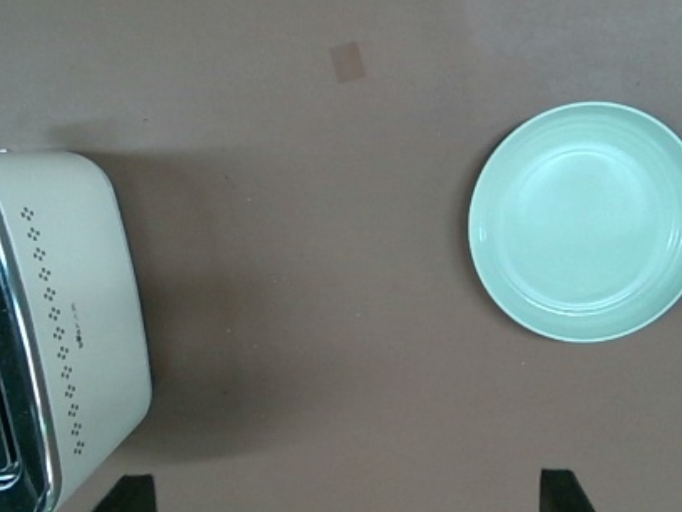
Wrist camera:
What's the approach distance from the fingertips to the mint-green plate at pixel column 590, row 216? 39.2 cm
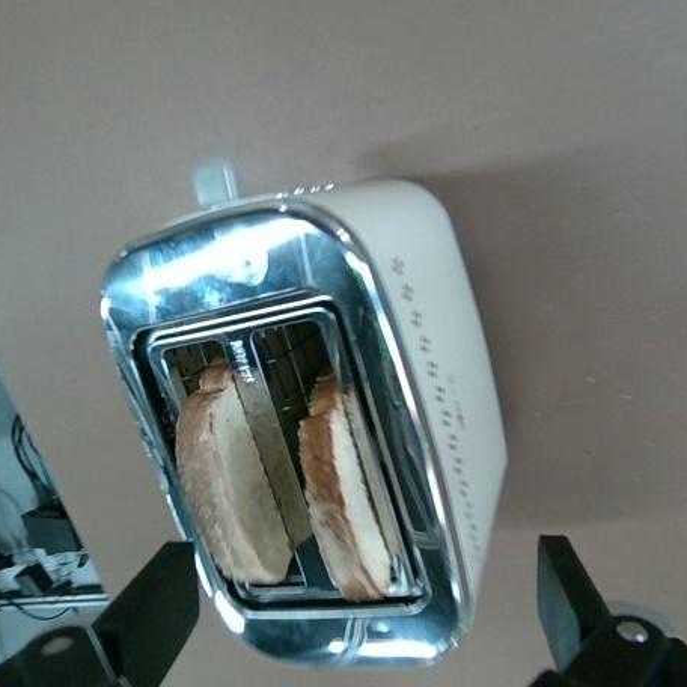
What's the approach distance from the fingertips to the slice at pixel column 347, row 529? 8.5 cm
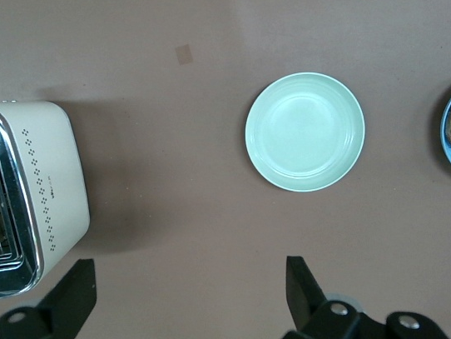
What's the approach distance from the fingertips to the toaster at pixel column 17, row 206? 22.4 cm
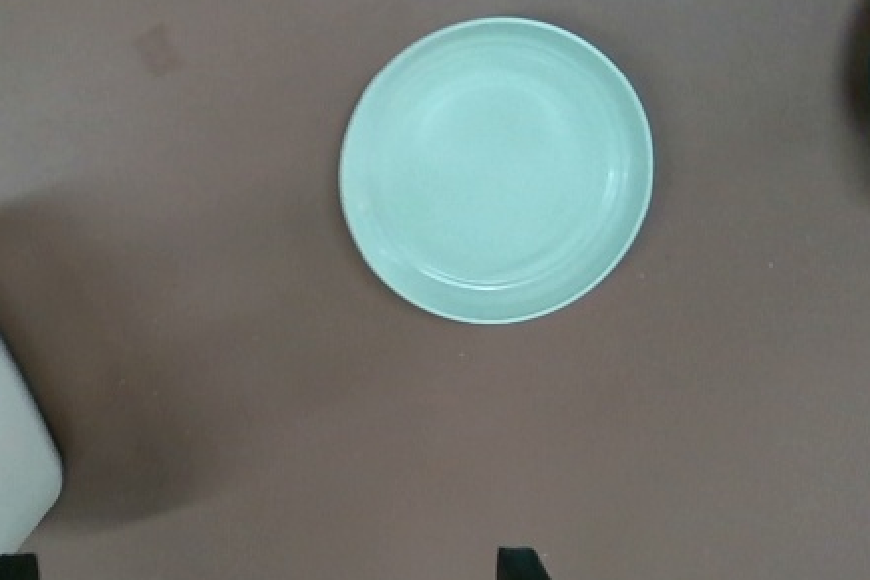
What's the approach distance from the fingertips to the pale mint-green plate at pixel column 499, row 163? 35.9 cm
